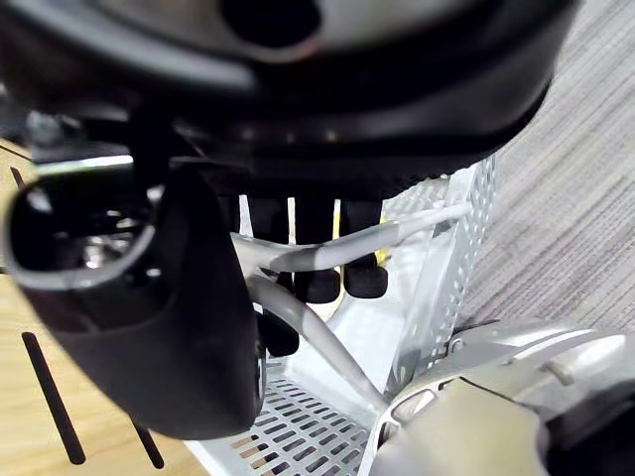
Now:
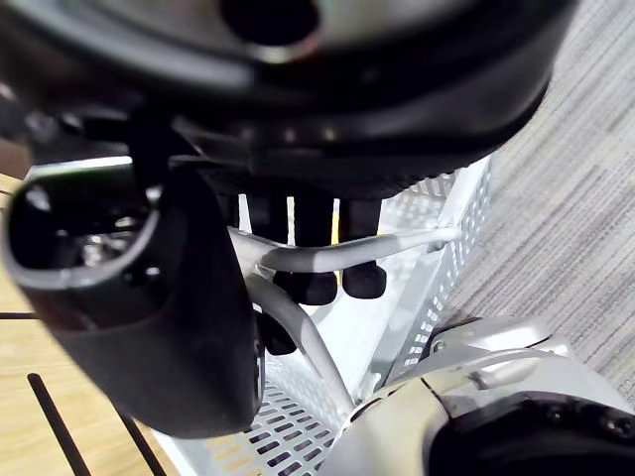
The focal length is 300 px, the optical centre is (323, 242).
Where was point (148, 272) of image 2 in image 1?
on the gripper
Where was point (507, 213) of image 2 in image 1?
[532, 217]
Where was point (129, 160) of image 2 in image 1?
on the gripper
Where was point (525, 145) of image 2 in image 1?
[553, 150]
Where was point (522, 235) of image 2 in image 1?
[546, 240]
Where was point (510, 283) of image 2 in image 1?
[531, 288]
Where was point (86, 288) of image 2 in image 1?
on the gripper
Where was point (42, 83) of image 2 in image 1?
on the gripper
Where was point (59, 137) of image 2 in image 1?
on the gripper
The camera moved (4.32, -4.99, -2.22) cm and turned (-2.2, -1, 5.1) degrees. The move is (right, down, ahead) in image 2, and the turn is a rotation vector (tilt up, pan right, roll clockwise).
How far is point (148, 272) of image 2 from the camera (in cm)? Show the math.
Match in image 1: it moves with the camera, so can't triangulate
Estimated depth ≈ 4.2 cm
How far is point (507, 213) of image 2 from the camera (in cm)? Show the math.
Match in image 1: (532, 217)
Lens distortion: small
With the camera's turn undone = (532, 217) rotated by (2.2, 1, -5.1) degrees = (537, 186)
Shift in x = 537 - 507 = 30 px
Pixels from centre = 537 - 323 = 214 px
Depth = (focal length * move right - pixels from centre * move ahead) / shift = (300 * 4.32 - 214 * (-2.22)) / 30 = (1296 - (-475.08)) / 30 = 1771.08 / 30 = 59.0 cm
